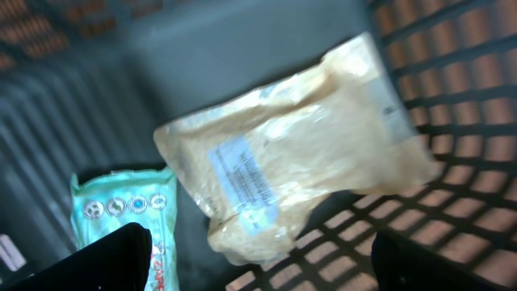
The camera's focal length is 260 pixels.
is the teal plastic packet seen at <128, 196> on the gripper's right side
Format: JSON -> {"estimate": false}
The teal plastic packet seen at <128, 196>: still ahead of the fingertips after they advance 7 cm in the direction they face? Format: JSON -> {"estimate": true}
